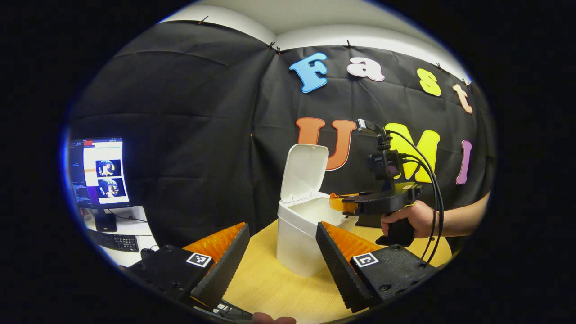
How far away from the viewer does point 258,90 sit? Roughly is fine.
77 centimetres
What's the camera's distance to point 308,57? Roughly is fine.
70 centimetres
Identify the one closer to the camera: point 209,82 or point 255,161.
point 209,82
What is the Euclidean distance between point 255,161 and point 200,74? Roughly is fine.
65 centimetres
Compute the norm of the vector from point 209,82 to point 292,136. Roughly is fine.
56 centimetres
